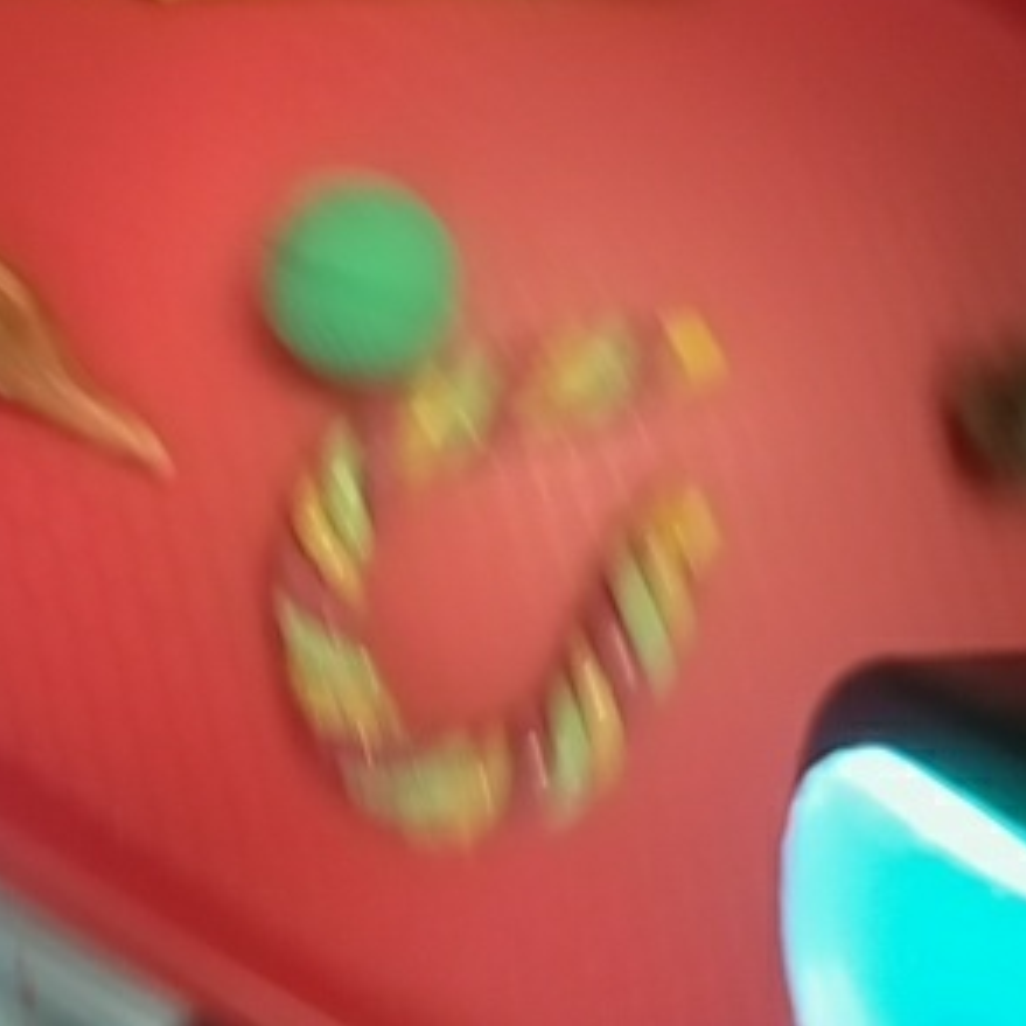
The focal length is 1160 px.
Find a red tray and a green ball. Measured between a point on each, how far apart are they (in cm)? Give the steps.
Red tray: pixel (908, 138), depth ≈ 25.8 cm
Green ball: pixel (365, 271), depth ≈ 21.9 cm
Offset in the image plane ≈ 12.7 cm
Depth offset = 25.8 - 21.9 = 3.9 cm
Straight-line distance = sqrt(offset in the image plane^2 + depth offset^2) = sqrt(12.7^2 + 3.9^2) = 13.3 cm
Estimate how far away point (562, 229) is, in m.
0.254
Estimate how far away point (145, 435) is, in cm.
24.3
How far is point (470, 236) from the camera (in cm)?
25.3
